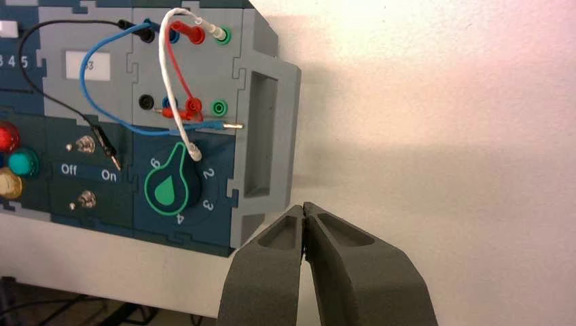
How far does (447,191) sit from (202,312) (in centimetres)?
33.6

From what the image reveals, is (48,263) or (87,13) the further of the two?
(48,263)

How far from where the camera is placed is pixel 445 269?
30.3cm

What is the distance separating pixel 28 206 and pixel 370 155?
1.195ft

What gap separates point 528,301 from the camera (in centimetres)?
29.2

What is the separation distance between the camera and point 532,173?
272mm

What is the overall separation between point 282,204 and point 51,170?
0.785 feet

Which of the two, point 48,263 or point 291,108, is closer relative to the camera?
point 291,108

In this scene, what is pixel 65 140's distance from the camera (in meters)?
0.280

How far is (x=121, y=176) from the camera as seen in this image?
0.890 feet

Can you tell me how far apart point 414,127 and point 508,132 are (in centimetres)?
8.4

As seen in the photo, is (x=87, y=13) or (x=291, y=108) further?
(x=87, y=13)

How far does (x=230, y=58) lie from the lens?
234 millimetres

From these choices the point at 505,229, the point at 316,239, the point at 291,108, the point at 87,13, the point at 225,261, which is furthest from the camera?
the point at 225,261

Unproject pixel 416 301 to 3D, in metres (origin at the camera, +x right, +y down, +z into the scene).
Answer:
(0.032, 0.034, 0.070)

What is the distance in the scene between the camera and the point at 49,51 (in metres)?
0.269

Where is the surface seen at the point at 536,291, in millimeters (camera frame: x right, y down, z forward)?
(251, 131, 288)

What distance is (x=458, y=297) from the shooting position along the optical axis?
30.6 centimetres

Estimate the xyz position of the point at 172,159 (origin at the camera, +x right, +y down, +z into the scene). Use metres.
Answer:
(-0.093, -0.002, 0.235)

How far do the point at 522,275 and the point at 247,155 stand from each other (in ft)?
0.980

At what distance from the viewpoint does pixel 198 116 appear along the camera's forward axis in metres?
0.244

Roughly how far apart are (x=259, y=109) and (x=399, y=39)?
0.155 metres

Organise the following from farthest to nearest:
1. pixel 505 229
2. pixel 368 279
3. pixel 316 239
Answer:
pixel 505 229 > pixel 316 239 > pixel 368 279
